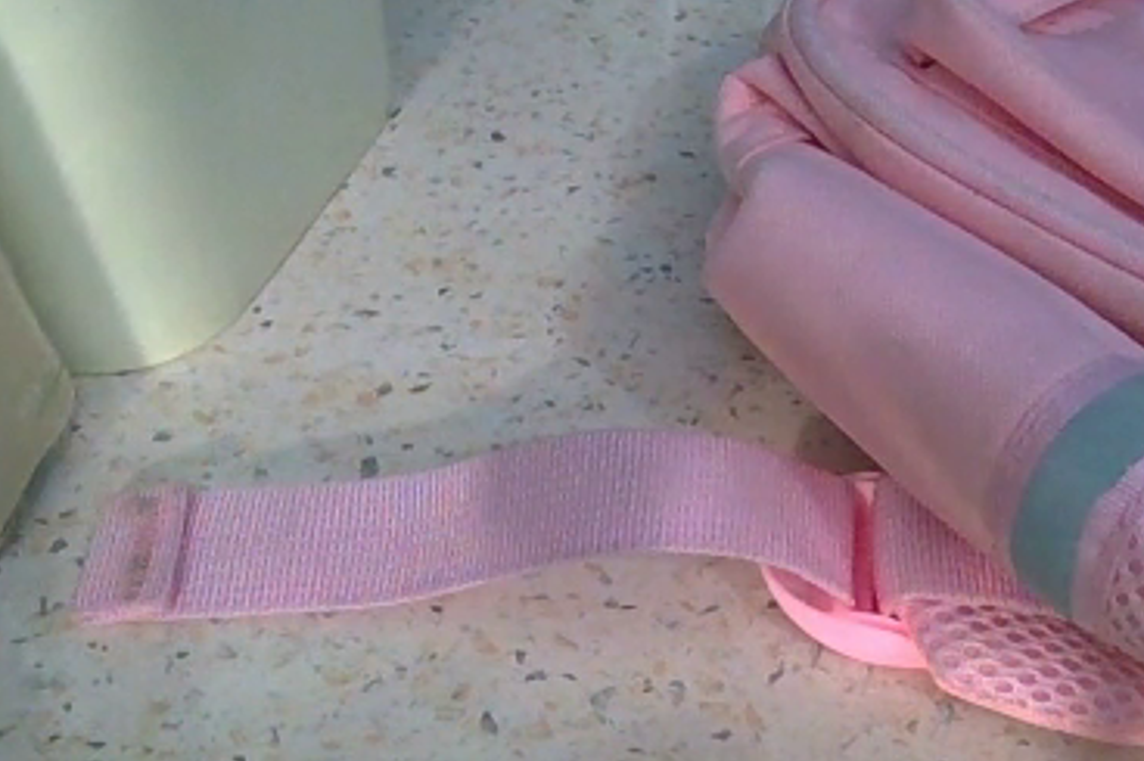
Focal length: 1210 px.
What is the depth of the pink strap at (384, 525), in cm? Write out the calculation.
True span ≈ 12.5 cm
Edges: (98, 535), (853, 511)
Apparent span = sqrt((853 - 98)^2 + (535 - 511)^2) = 755 px
Depth = focal length * true span / apparent span = 1210 * 12.5 / 755 = 20.0 cm
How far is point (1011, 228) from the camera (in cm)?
19.3
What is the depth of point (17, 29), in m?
0.176
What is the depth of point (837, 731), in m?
0.188
